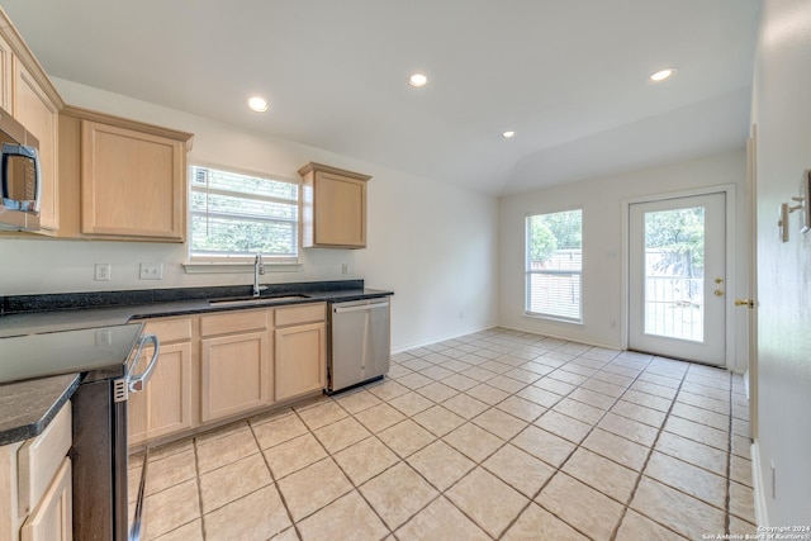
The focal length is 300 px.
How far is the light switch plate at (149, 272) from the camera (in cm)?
233.8
